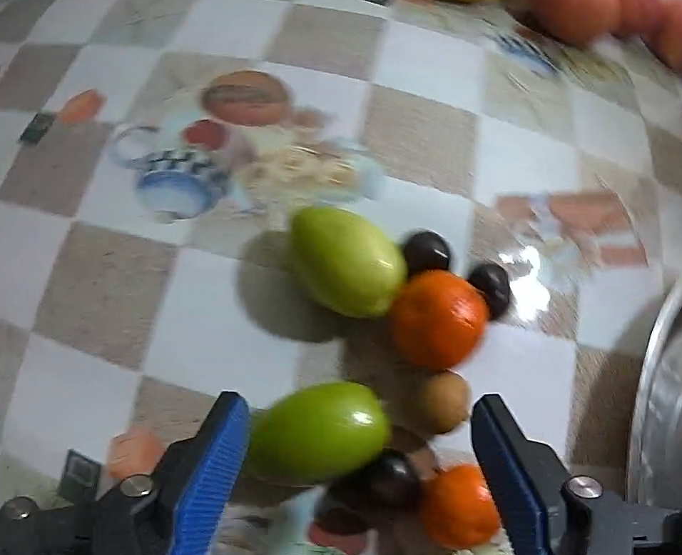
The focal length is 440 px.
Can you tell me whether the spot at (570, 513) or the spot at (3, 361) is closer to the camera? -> The spot at (570, 513)
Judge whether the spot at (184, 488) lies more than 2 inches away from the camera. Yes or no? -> Yes
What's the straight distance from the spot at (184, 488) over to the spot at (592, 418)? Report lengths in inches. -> 7.6 inches
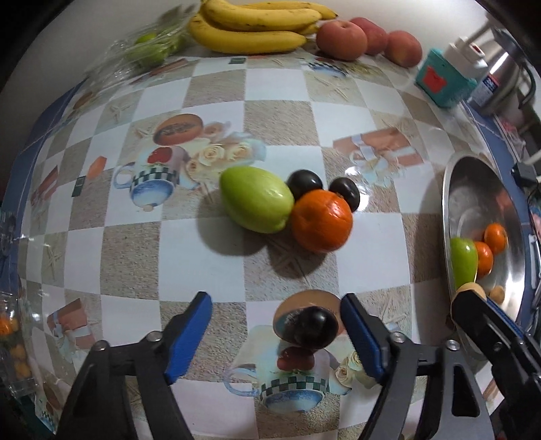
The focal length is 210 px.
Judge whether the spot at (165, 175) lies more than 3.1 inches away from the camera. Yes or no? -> Yes
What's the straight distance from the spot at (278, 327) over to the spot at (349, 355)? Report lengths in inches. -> 2.3 inches
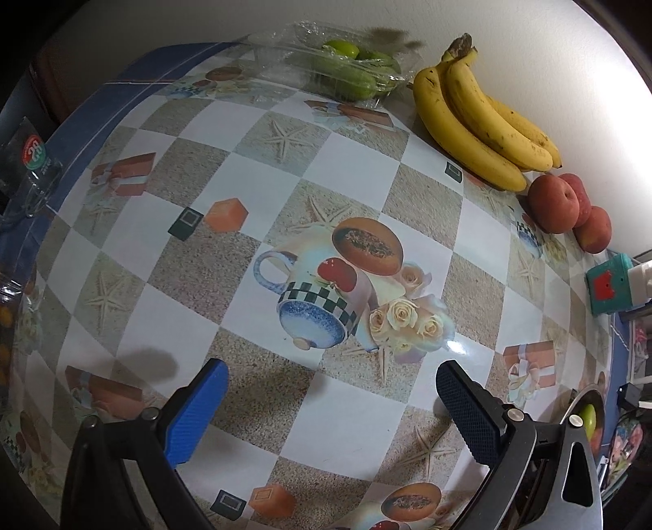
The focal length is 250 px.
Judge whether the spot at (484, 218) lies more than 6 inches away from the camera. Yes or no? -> Yes
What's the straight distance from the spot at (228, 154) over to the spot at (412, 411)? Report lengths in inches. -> 9.5 inches
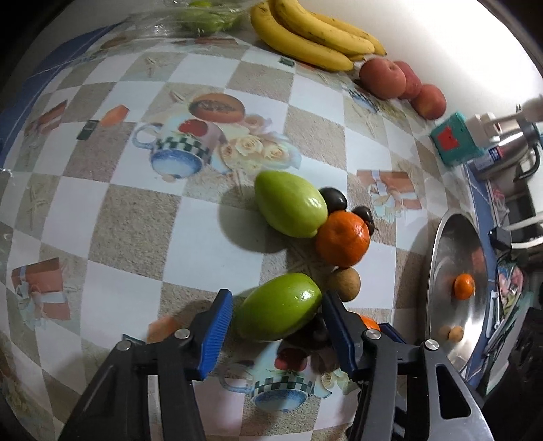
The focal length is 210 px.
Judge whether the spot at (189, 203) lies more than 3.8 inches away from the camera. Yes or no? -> Yes
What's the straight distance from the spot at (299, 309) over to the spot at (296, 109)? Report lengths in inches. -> 7.2 inches
